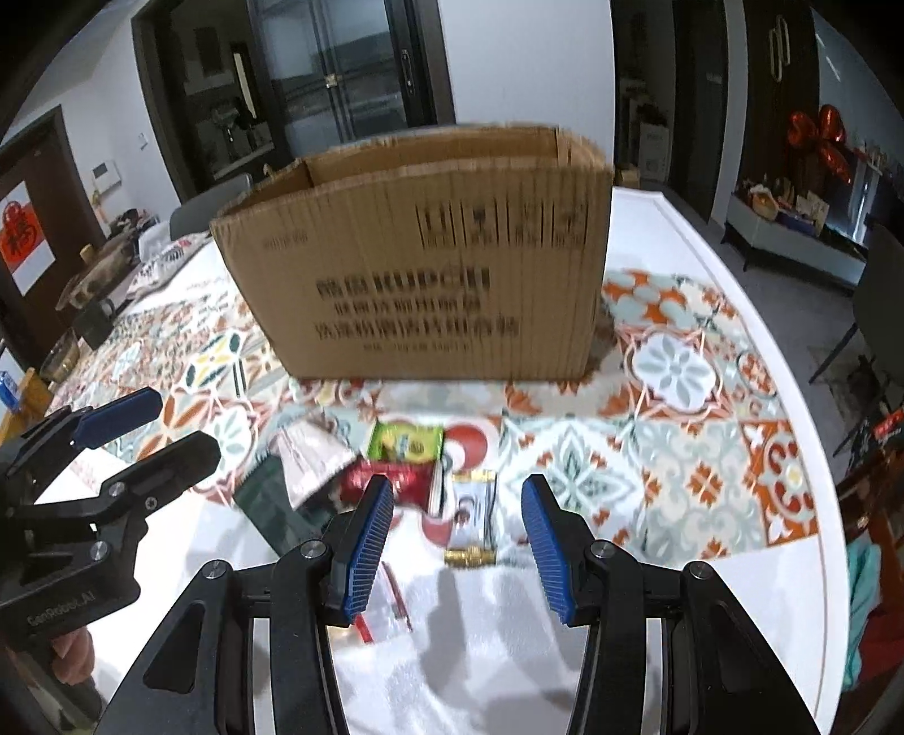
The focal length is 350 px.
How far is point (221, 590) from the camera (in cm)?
5.7
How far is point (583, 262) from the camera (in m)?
0.162
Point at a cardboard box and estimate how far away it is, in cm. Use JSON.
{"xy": [440, 251], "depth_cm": 16.8}
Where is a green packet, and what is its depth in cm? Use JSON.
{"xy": [394, 442], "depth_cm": 21.4}
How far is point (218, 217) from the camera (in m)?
0.164
